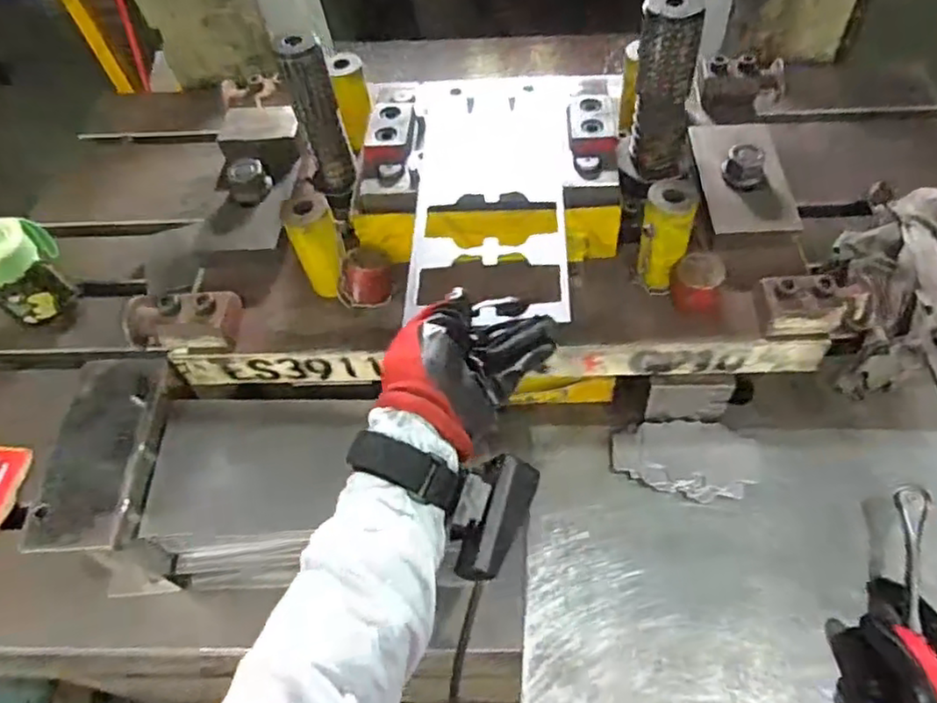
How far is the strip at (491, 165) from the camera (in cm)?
56.0
